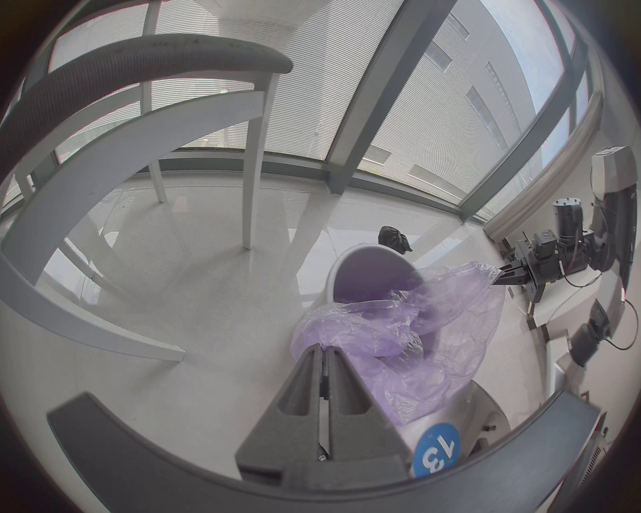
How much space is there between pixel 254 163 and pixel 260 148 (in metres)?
0.027

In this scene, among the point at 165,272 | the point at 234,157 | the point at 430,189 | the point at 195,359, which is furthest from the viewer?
the point at 430,189

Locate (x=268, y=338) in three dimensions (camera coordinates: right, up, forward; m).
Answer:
(-0.122, -0.189, 0.367)

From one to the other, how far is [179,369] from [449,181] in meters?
1.669

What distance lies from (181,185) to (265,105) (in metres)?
0.518

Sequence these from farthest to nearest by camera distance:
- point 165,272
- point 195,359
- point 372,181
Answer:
point 372,181, point 165,272, point 195,359

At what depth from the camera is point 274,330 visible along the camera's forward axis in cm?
38.2

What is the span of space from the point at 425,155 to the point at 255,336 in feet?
3.856

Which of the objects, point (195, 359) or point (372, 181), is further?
point (372, 181)

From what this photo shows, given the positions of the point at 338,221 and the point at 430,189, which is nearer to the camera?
the point at 338,221

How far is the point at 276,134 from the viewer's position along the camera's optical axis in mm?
609

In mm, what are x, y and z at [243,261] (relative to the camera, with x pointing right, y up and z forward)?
(-211, -11, 444)

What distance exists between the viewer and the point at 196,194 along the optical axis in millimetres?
493

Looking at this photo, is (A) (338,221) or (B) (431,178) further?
(B) (431,178)

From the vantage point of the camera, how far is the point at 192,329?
0.312 meters

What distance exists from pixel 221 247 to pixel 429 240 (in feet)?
3.170

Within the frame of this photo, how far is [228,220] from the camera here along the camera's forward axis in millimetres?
491

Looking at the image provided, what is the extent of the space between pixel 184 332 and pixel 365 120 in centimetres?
81.5

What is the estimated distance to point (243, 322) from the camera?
365 mm

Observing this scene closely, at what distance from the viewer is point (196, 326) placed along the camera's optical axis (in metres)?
0.319

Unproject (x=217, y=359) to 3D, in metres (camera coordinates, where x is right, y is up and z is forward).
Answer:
(-0.222, -0.219, 0.303)

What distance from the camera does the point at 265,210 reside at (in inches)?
22.16

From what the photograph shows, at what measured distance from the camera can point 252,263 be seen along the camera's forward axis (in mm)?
449
